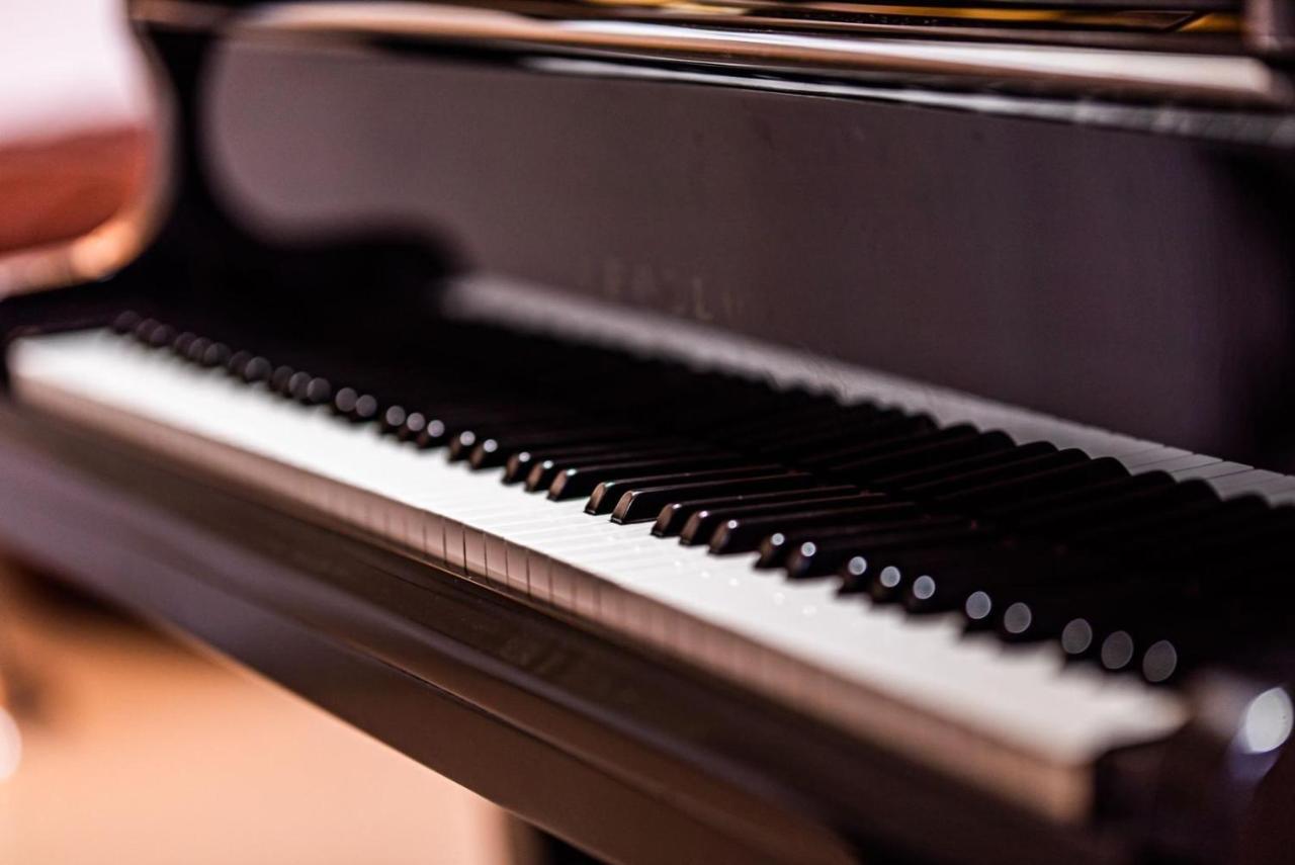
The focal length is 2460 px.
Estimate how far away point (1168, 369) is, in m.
0.879
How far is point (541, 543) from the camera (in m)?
0.900
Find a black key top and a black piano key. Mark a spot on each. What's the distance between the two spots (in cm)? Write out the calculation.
Black key top: at (831, 535), depth ~ 85.5 cm
Black piano key: at (946, 570), depth ~ 81.1 cm
Offset in the image plane ~ 3.6 cm
Depth offset = 85.5 - 81.1 = 4.4 cm
Distance = sqrt(offset in the image plane**2 + depth offset**2) = sqrt(3.6**2 + 4.4**2) = 5.7 cm
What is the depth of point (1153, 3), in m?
0.826
